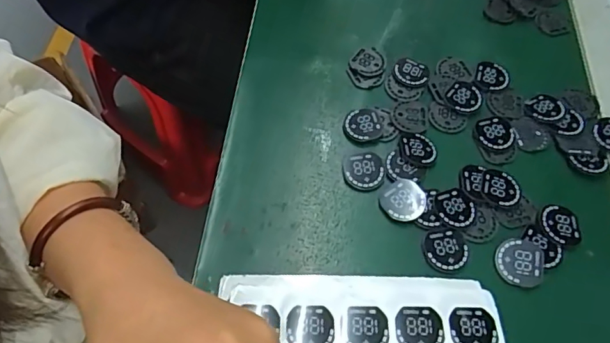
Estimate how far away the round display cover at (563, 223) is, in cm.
34.1
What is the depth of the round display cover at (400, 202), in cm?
34.6
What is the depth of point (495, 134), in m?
0.38
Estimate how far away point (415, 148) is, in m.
0.37
